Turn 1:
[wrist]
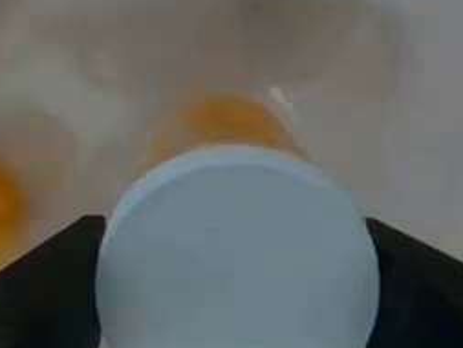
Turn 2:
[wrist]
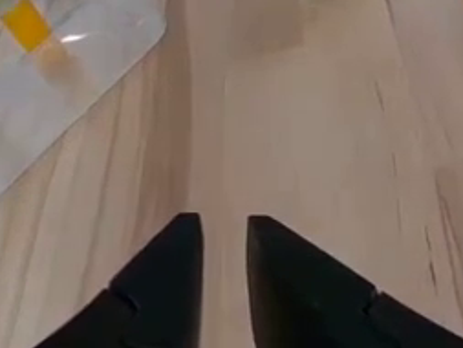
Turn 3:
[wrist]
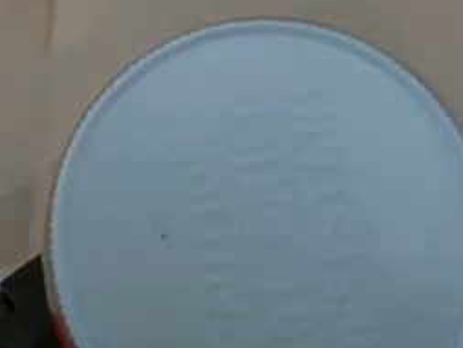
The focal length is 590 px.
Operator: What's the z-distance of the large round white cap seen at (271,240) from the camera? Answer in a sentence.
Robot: I'd estimate 61 mm.
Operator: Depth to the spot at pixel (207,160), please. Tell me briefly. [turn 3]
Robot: Around 62 mm.
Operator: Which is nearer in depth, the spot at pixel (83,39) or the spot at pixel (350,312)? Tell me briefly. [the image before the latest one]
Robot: Going with the spot at pixel (350,312).
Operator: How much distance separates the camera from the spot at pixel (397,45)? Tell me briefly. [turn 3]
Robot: About 198 mm.
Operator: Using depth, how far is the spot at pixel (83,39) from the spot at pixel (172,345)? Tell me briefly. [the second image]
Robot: Somewhere around 316 mm.
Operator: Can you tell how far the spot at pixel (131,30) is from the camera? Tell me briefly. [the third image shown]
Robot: 186 mm.
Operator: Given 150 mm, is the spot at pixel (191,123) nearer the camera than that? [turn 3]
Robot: yep
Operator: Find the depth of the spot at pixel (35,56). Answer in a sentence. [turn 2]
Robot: The camera is 333 mm from the spot at pixel (35,56).
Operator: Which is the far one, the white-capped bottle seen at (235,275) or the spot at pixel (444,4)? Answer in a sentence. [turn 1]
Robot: The more distant is the spot at pixel (444,4).
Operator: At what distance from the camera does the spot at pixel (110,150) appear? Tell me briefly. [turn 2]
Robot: Close to 337 mm.
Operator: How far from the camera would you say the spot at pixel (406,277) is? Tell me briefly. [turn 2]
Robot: Close to 228 mm.
